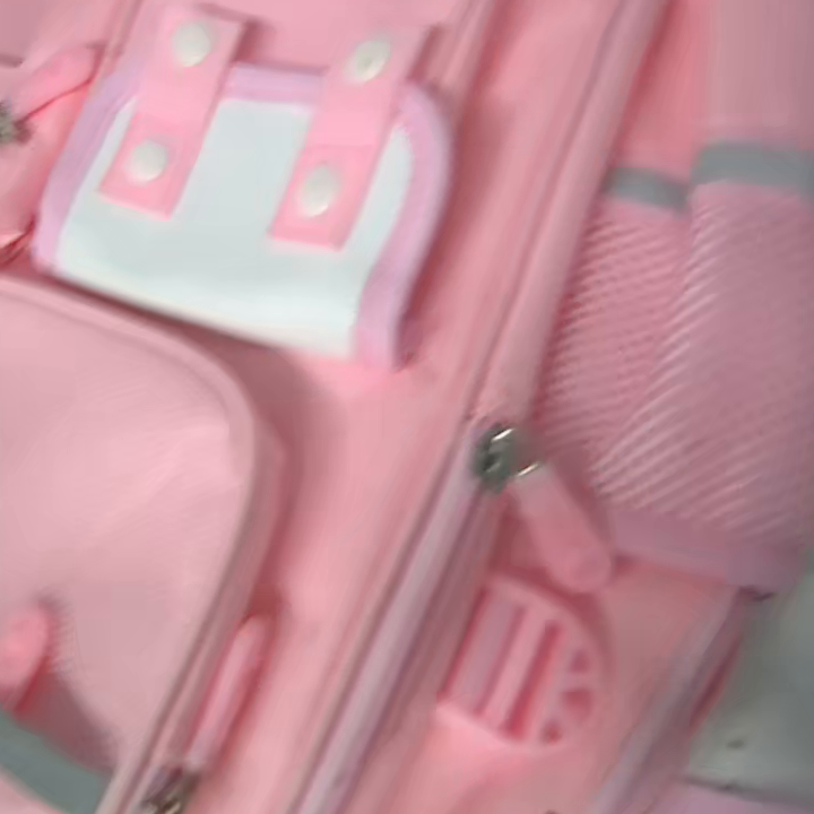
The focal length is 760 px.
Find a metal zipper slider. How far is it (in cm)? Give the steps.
Position in the image: (571, 543)
Endpoints: (486, 433), (603, 586)
Size in the image = √((603 − 486)² + (586 − 433)²) = 193 px
Real size ≈ 4.0 cm
Depth = focal length × real size / size in the image = 760 × 4.0 / 193 = 15.8 cm
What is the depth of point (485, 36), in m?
0.184
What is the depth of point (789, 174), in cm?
16.8
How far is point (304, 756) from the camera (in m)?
0.153
